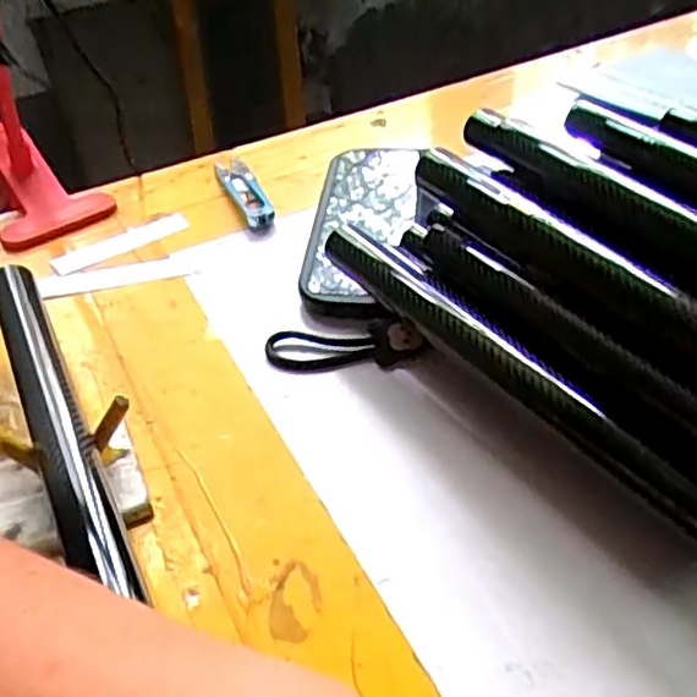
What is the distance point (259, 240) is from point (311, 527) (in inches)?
8.73

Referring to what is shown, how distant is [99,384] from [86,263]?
4.65 inches

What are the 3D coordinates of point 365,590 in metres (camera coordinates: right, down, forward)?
(0.006, 0.090, 0.276)

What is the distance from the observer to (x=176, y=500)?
1.021 feet

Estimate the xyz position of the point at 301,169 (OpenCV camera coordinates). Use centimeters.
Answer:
(-3.3, -12.6, 52.3)

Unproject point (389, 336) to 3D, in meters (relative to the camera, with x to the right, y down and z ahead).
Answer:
(0.020, -0.006, 0.370)

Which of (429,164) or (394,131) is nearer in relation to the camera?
(429,164)

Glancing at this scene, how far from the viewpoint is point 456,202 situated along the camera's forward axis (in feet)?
1.184

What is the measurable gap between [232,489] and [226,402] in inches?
1.98

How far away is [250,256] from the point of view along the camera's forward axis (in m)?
0.457

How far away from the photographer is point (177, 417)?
0.351 meters

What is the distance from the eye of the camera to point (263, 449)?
1.077 feet

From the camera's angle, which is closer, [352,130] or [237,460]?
[237,460]

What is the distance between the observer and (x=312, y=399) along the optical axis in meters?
0.356

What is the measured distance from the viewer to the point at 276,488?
12.19 inches

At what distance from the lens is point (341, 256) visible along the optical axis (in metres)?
0.369

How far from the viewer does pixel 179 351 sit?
38.4cm

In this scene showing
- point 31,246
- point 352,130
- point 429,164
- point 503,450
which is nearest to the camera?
point 503,450

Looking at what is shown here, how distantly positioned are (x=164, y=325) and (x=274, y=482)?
0.132 m

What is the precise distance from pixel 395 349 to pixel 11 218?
0.291 m

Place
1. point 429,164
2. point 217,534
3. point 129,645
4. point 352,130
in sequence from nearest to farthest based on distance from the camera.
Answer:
point 129,645 < point 217,534 < point 429,164 < point 352,130

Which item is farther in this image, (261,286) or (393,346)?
(261,286)

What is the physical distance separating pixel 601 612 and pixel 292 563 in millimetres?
114
